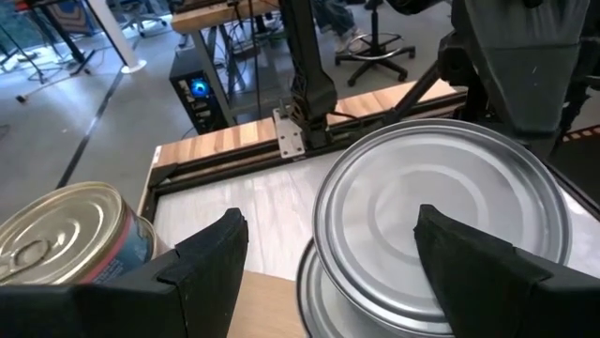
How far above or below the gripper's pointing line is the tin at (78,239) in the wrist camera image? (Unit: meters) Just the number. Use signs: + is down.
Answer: 0.043
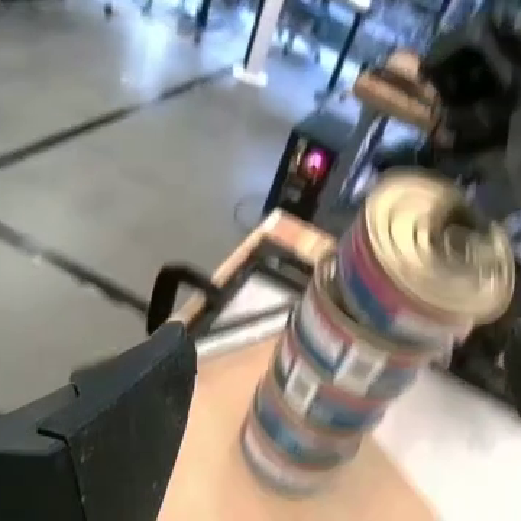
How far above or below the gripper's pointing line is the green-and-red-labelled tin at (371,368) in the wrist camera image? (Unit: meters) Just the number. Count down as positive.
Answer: 0.075
